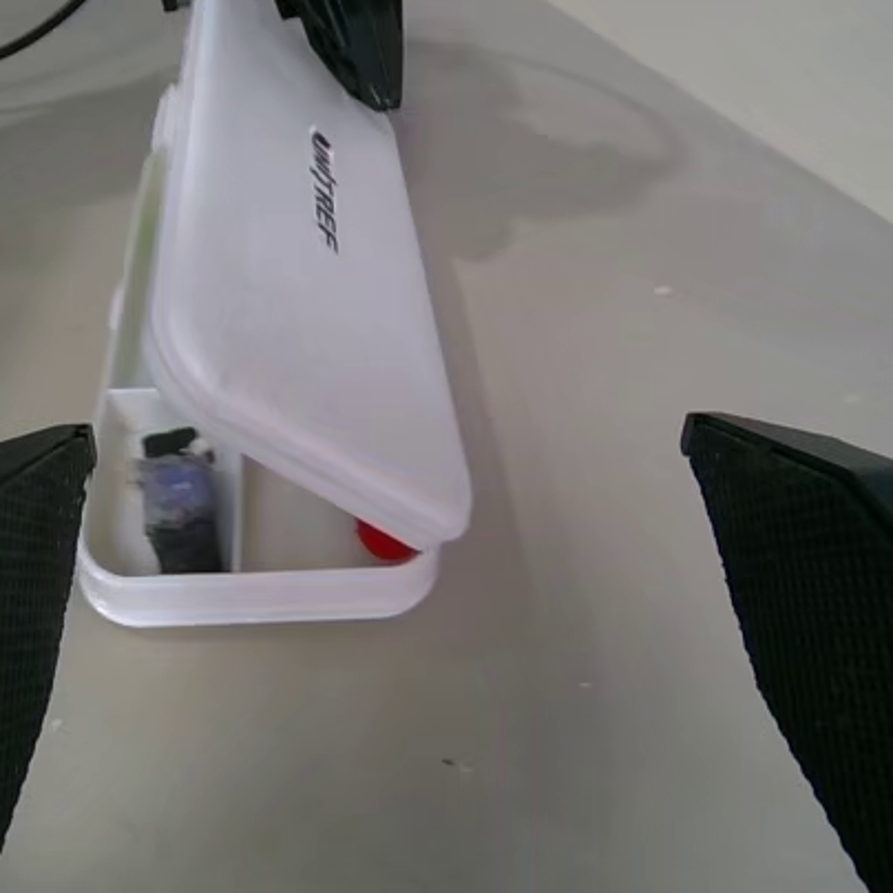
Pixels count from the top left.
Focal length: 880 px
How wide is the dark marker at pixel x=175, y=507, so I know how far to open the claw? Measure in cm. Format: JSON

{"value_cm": 1.8}

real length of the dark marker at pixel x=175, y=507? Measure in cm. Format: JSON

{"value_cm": 3.6}

